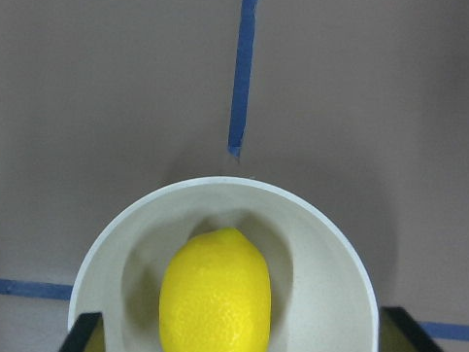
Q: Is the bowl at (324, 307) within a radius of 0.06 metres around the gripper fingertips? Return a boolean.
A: False
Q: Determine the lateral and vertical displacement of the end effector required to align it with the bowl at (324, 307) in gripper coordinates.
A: Right: 0.056 metres and down: 0.038 metres
